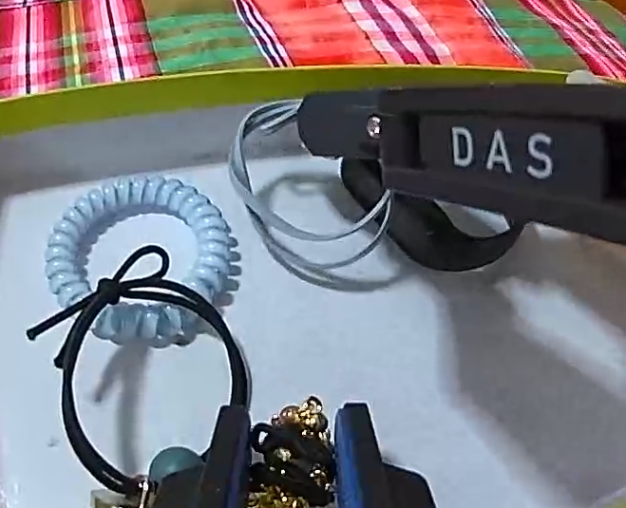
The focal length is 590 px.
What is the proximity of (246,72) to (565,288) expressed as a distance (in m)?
0.128

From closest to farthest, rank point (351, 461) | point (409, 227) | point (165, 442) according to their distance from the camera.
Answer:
point (351, 461), point (165, 442), point (409, 227)

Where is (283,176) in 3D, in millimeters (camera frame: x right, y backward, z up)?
(-10, -190, 26)

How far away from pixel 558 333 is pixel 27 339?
6.24 inches

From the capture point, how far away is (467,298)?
0.176m

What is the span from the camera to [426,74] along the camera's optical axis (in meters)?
0.197

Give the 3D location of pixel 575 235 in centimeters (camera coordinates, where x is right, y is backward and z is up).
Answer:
(9.9, -20.6, 0.7)

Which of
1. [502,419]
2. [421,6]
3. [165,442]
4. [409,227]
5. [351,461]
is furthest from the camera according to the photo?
[421,6]

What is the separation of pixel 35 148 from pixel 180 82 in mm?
49

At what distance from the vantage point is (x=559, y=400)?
161 mm

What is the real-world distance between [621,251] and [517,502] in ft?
0.372

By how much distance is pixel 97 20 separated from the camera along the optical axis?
0.749 ft

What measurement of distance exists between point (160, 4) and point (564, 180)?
22.6 cm

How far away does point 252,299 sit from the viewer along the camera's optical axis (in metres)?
0.161

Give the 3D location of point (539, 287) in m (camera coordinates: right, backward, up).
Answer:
(0.076, -0.185, -0.011)

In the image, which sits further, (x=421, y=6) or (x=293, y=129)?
(x=421, y=6)

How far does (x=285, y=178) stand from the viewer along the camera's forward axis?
19.1 centimetres

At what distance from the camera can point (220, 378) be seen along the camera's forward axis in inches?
5.70

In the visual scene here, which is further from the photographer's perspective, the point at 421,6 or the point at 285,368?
the point at 421,6

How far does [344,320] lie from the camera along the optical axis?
16.3 centimetres

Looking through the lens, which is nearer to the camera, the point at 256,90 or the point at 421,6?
the point at 256,90

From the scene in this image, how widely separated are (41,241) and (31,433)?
2.32 inches

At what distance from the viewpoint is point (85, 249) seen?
159 mm
